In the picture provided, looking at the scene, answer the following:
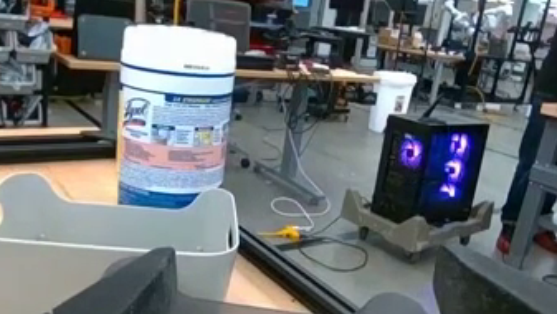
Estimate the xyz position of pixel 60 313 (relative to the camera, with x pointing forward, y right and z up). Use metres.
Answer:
(0.073, -0.031, -0.022)

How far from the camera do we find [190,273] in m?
0.38

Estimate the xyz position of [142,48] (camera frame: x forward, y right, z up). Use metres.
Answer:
(0.474, -0.121, 0.096)

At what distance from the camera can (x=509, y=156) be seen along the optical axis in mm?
4582

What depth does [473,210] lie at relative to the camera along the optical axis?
311.5 cm

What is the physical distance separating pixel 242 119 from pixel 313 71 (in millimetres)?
1577

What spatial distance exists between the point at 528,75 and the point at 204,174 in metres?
5.15

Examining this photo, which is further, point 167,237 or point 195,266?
point 167,237

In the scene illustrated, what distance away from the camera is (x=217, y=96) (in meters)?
0.52

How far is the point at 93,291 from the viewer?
8.0cm

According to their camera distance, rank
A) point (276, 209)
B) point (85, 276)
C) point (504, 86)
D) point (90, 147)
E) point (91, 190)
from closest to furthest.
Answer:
point (85, 276) < point (91, 190) < point (90, 147) < point (276, 209) < point (504, 86)

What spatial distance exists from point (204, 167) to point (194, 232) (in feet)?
0.21

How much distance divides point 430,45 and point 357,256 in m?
3.02

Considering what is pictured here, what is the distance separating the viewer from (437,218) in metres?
2.91

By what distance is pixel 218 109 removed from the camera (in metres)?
0.53

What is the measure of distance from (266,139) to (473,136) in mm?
1822

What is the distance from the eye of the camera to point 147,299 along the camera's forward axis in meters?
0.08

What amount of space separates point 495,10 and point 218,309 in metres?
5.61

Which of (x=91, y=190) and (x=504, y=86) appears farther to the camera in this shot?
(x=504, y=86)

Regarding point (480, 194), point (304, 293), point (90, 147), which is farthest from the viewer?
point (480, 194)

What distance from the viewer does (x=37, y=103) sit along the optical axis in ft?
7.76

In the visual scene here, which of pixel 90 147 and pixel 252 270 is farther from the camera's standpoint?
pixel 90 147

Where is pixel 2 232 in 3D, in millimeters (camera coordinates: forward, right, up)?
(458, -244, -66)
